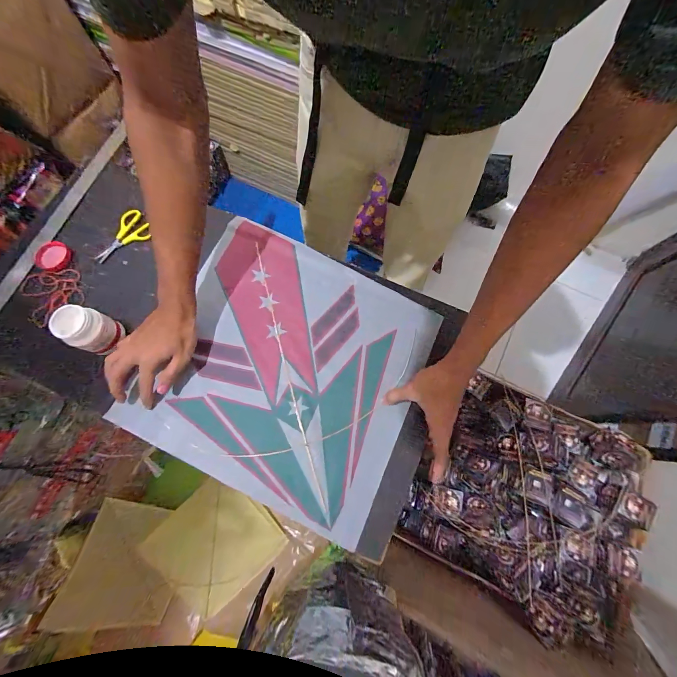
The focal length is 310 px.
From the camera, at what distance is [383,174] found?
1.718 ft

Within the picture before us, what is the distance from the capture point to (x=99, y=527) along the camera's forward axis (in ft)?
2.910

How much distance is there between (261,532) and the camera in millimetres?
1030

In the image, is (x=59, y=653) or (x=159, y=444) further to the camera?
(x=59, y=653)

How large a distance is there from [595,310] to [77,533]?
1.984m

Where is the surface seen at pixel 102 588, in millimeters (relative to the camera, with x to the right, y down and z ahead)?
(-680, 720, 905)

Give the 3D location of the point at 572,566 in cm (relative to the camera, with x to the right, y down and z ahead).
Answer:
(47.7, 46.6, 64.1)

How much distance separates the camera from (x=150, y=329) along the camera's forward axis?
1.431 feet

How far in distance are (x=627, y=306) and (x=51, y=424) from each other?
1771mm

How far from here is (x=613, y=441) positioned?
2.355 feet

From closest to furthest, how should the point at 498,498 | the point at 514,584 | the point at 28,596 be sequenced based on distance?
the point at 514,584, the point at 498,498, the point at 28,596

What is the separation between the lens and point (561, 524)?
2.176ft

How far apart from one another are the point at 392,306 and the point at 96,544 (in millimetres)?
1064

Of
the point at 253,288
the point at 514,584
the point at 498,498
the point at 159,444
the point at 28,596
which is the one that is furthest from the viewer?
the point at 28,596

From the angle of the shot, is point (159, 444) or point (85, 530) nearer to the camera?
point (159, 444)

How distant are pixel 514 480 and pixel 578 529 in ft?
0.476

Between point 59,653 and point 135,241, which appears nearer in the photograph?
point 135,241

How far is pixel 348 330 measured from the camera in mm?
519

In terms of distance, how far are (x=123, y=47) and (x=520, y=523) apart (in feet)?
3.153

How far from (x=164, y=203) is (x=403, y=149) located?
0.341m

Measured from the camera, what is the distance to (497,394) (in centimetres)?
74.8

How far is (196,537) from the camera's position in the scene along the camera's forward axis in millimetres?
1021

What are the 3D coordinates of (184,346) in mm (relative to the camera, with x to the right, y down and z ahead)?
(-221, 12, 452)
